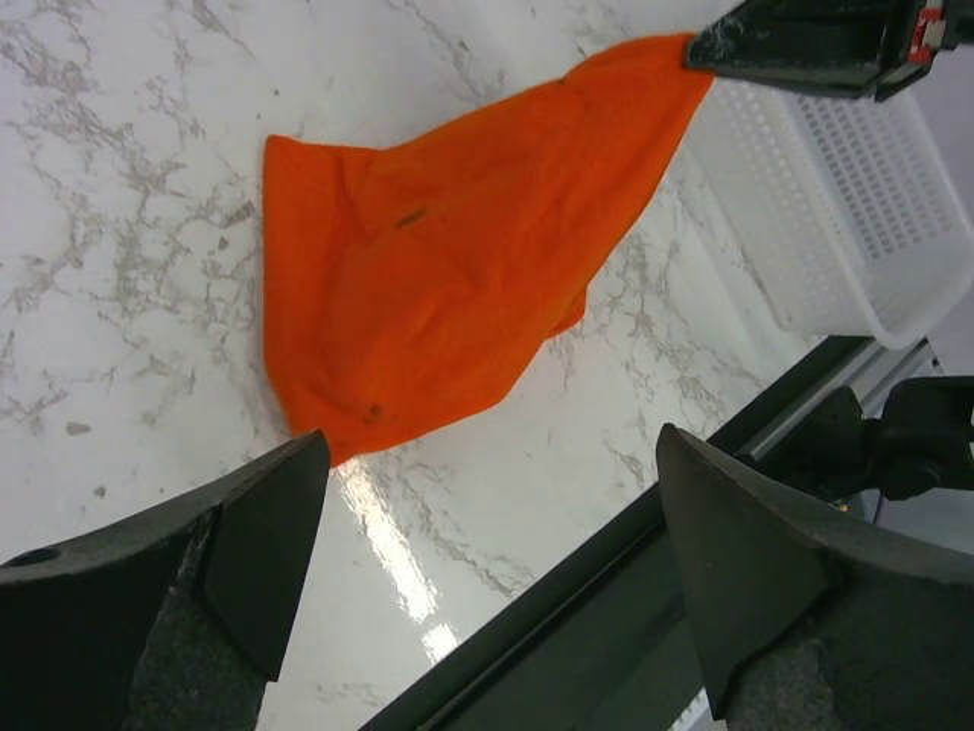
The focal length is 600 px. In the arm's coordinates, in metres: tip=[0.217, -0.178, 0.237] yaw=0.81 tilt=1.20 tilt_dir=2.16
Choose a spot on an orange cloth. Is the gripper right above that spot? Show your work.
Orange cloth: pixel (428, 259)
Going straight down, the gripper lands at: (304, 494)
Error right in the picture ≈ 0.039 m
Error up in the picture ≈ 0.119 m
Picture right, in the arm's axes = (cos(yaw), sin(yaw)) = (cos(0.81), sin(0.81)) = (0.689, 0.724)
Picture up, in the arm's axes = (-sin(yaw), cos(yaw)) = (-0.724, 0.689)
Move = error right × picture right + error up × picture up = 0.039 × (0.689, 0.724) + 0.119 × (-0.724, 0.689) = (-0.059, 0.110) m
Target = tip + move = (0.217, -0.178) + (-0.059, 0.110) = (0.158, -0.068) m
Length of the move = √((-0.059)² + 0.110²) = 0.125 m
Lined up (within 0.02 m)? 0.125 ≥ 0.02, so no
